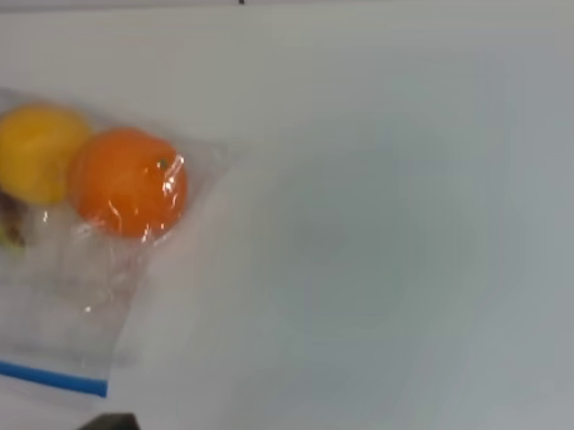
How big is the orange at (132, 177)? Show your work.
True size ≈ 7.0 cm
Edges: (111, 231), (149, 135)
Size in pixels = √((149 − 111)² + (231 − 135)²) = 103 px
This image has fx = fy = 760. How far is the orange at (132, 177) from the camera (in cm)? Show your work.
Depth = focal length × true size ÷ size in pixels = 760 × 7.0 ÷ 103 = 51.7 cm
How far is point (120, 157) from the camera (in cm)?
49.8
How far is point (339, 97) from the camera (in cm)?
61.2
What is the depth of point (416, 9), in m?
0.670
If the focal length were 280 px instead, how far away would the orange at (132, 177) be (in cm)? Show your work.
Depth = focal length × true size ÷ size in pixels = 280 × 7.0 ÷ 103 = 19.0 cm
